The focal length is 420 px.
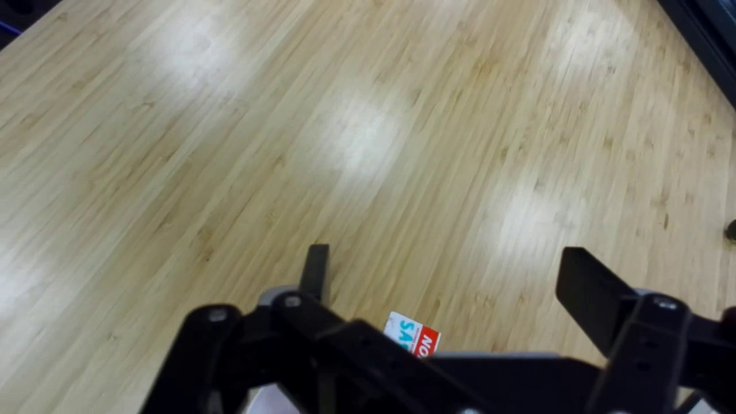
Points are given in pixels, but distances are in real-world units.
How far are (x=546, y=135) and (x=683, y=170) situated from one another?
0.474 feet

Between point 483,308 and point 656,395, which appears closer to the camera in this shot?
point 656,395

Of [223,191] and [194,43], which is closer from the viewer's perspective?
[223,191]

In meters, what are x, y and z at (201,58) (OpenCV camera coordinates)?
(-0.127, -0.114, 0.322)

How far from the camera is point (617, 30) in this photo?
1.491 feet

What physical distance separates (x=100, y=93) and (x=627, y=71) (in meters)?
0.478

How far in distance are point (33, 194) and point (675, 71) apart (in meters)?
0.587

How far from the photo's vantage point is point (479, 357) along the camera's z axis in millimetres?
97

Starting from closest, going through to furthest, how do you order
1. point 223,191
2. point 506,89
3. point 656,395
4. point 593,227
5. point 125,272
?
point 656,395, point 125,272, point 223,191, point 593,227, point 506,89

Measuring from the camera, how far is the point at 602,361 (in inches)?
12.27

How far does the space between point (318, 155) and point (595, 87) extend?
29.0 centimetres

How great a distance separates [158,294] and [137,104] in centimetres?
13.5

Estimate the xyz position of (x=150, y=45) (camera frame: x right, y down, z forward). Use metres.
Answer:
(-0.161, -0.122, 0.314)

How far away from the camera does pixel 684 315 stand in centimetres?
11.0

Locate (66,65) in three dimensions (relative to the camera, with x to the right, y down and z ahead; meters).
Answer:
(-0.209, -0.100, 0.293)

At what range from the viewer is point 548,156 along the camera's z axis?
0.371 metres

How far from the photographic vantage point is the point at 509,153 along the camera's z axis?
362 mm

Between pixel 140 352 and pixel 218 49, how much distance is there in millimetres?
224

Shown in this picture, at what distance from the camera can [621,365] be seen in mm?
83

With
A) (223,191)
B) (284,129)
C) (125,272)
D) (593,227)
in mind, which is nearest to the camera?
(125,272)

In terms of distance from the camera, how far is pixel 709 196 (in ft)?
1.305

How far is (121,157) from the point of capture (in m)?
0.283

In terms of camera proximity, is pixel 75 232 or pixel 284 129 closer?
pixel 75 232
